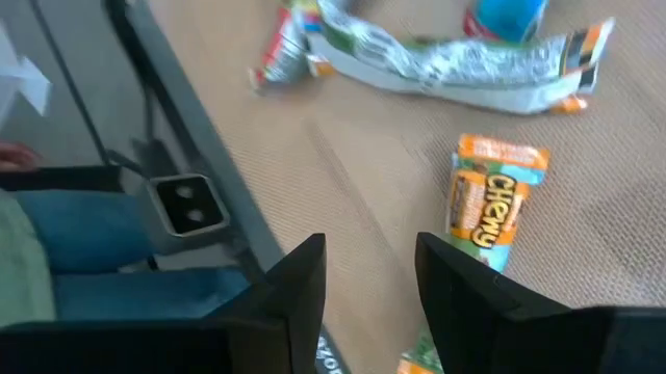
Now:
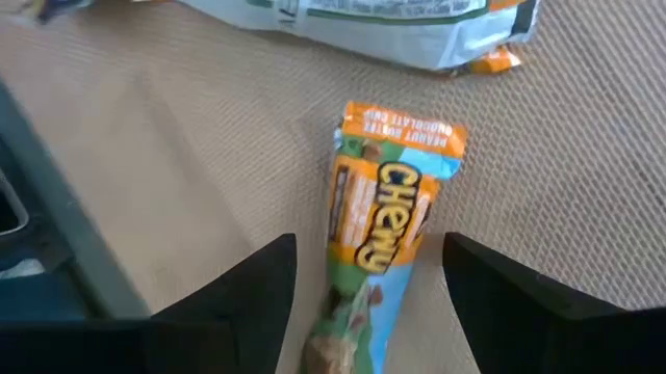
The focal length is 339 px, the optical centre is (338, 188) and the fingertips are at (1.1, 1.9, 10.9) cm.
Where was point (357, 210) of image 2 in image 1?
[471, 205]
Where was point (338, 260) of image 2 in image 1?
[458, 238]
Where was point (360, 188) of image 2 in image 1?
[473, 191]
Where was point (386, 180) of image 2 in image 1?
[491, 185]
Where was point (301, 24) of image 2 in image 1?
[437, 90]
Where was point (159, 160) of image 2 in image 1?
[318, 176]
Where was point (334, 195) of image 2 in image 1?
[454, 196]
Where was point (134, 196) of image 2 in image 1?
[297, 200]
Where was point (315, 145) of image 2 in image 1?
[434, 164]
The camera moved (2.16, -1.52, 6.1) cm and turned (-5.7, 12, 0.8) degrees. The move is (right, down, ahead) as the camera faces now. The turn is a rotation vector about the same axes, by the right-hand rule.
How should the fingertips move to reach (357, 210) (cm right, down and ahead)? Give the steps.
In image 1: (471, 205)
Lens distortion: small
Corrected for the turn = (471, 205) rotated by (5.7, -12, -0.8) degrees = (394, 170)
Disparity in y = 170 - 210 = -40 px
Pixels from centre = 170 - 188 = -18 px
Depth = (focal length · move down - pixels from centre · move ahead) / disparity = (339 · (-1.52) - (-18) · 6.1) / (-40) = (-515.28 - (-109.8)) / (-40) = -405.48 / (-40) = 10.1 cm
Right of the camera = (x - centre x) · depth / focal length = (357 - 338) · 10.1 / 339 = 0.6 cm
Down from the camera = (y - centre y) · depth / focal length = (210 - 188) · 10.1 / 339 = 0.7 cm
Offset = (right, down, depth) - fingertips = (0.6, 0.7, 10.1) - (1.1, 1.9, 10.9) = (-0.5, -1.2, -0.8) cm
Between the fingers? maybe
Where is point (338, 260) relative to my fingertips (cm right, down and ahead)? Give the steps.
In image 1: (458, 238)
Lens distortion: small
Corrected for the turn = (458, 238) rotated by (5.7, -12, -0.8) degrees = (382, 201)
Disparity in y = 201 - 260 = -59 px
Pixels from centre = 201 - 188 = 13 px
Depth = (focal length · move down - pixels from centre · move ahead) / disparity = (339 · (-1.52) - 13 · 6.1) / (-59) = (-515.28 - 79.3) / (-59) = -594.58 / (-59) = 10.1 cm
Right of the camera = (x - centre x) · depth / focal length = (338 - 338) · 10.1 / 339 = 0.0 cm
Down from the camera = (y - centre y) · depth / focal length = (260 - 188) · 10.1 / 339 = 2.1 cm
Offset = (right, down, depth) - fingertips = (0.0, 2.1, 10.1) - (1.1, 1.9, 10.9) = (-1.1, 0.2, -0.8) cm
Between the fingers? yes
